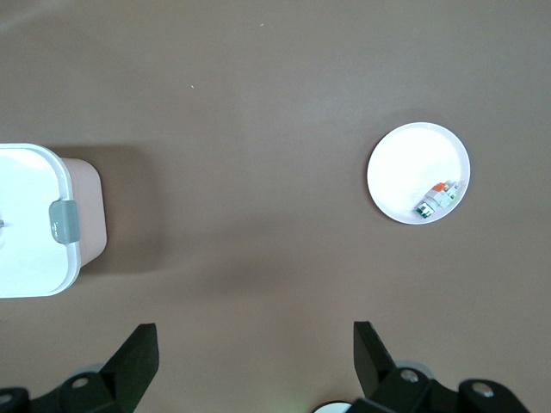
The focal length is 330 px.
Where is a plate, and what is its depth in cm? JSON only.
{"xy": [404, 171], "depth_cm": 61.4}
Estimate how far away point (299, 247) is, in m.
0.647
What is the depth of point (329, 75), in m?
0.599
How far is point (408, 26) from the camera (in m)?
0.581
